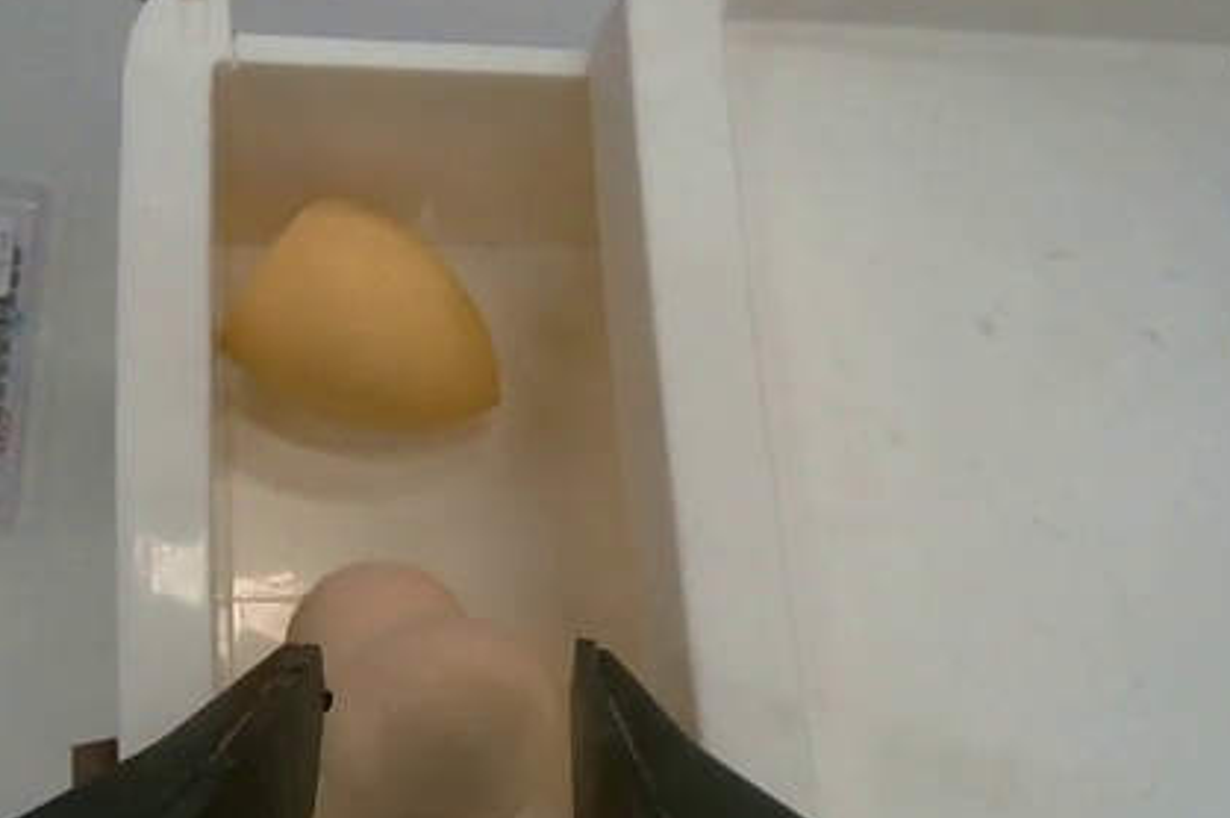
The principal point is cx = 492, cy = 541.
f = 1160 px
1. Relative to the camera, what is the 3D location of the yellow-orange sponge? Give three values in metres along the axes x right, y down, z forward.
-0.024, -0.040, 0.208
